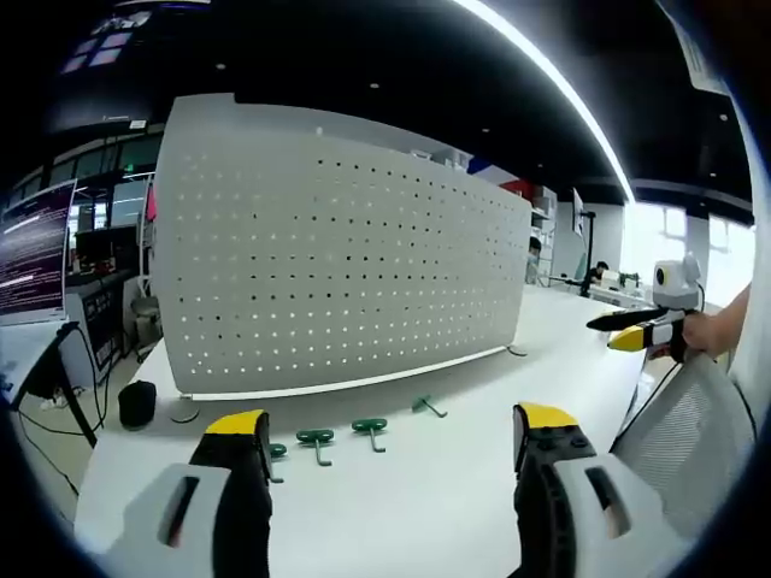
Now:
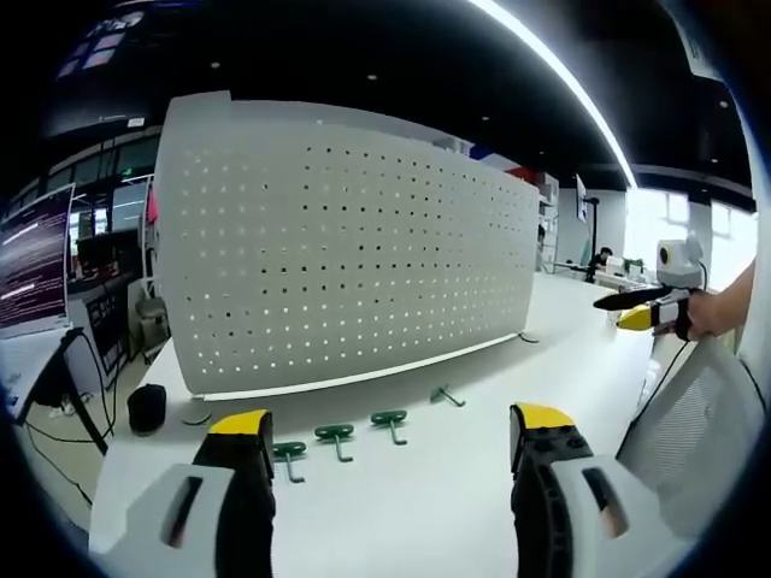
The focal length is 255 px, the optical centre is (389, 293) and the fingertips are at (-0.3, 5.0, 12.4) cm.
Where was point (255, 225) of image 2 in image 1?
[248, 232]
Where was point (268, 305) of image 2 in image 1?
[256, 310]
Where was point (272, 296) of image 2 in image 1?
[261, 302]
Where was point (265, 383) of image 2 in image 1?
[251, 386]
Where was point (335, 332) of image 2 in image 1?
[321, 340]
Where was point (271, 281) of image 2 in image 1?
[261, 287]
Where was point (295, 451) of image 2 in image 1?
[276, 452]
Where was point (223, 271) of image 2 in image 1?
[215, 275]
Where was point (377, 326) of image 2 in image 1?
[363, 336]
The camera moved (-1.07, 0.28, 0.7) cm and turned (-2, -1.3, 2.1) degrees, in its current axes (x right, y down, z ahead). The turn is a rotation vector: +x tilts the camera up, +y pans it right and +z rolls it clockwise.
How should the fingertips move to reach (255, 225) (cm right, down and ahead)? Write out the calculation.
In image 1: (248, 232)
Lens distortion: too large to triangulate
Depth ≈ 26.5 cm
Right of the camera ≈ -15.8 cm
Down from the camera ≈ -8.0 cm
From the fingertips = (right, down, depth) - fingertips = (-15.8, -8.0, 26.5) - (-0.3, 5.0, 12.4) = (-15.5, -13.0, 14.1) cm
Between the fingers? no
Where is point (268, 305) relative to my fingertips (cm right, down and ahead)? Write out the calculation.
In image 1: (256, 310)
Lens distortion: small
With the camera's turn undone = (256, 310) rotated by (2, 1.3, -2.1) degrees = (264, 306)
Disparity in x = 264 - 268 = -4 px, too small to triangulate
Depth ≈ 29.4 cm
Right of the camera ≈ -15.2 cm
Down from the camera ≈ 1.4 cm
From the fingertips = (right, down, depth) - fingertips = (-15.2, 1.4, 29.4) - (-0.3, 5.0, 12.4) = (-14.9, -3.6, 17.0) cm
Between the fingers? no
